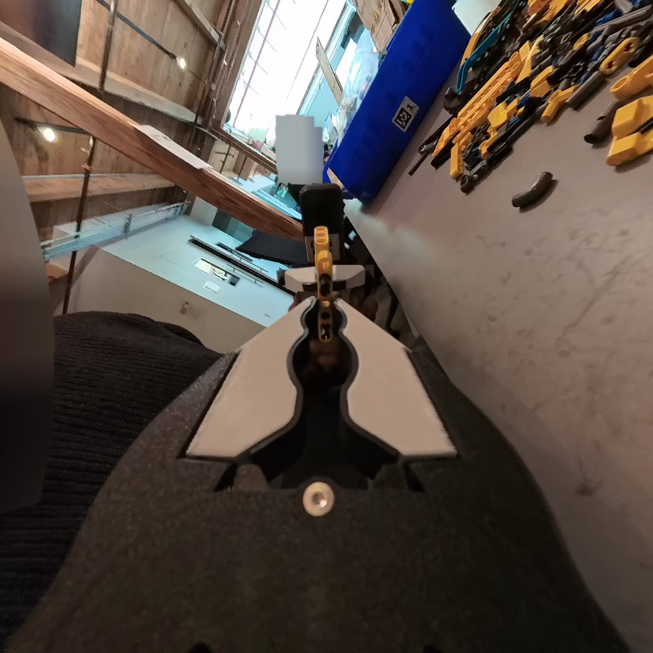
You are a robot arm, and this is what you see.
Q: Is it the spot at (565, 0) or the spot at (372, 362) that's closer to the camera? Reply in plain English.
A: The spot at (372, 362) is nearer the lens.
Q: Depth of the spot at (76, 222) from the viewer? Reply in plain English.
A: 361.9 centimeters.
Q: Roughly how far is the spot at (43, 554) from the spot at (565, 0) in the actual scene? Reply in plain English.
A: It comes to 50.6 centimeters.
